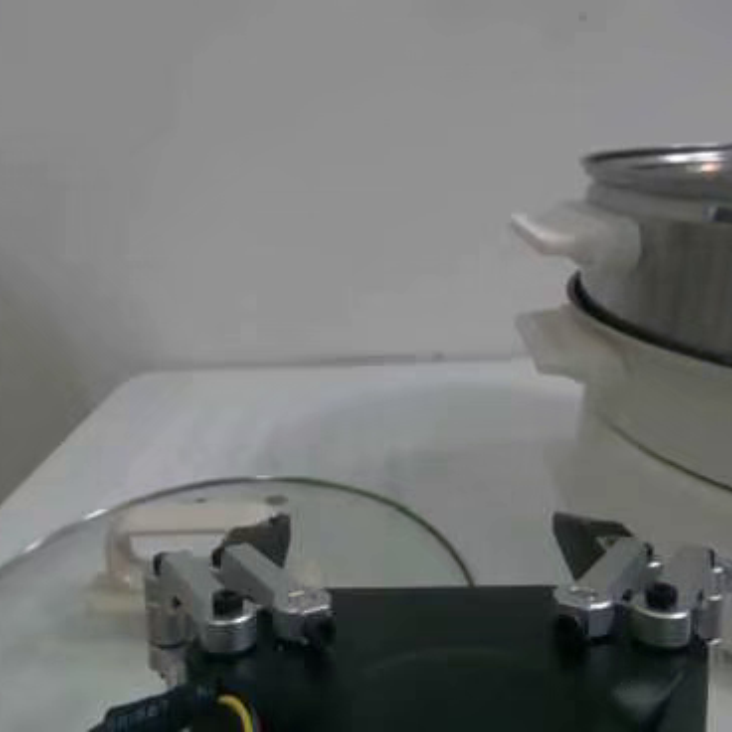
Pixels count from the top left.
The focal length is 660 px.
(1) Can you tell whether the handle located at 571,349 is broader than 5.6cm?
Solution: Nope
(2) From where this photo was taken, how far away is the handle located at 571,349? Answer in a sentence.
Solution: The handle located at 571,349 sits about 32.3cm away.
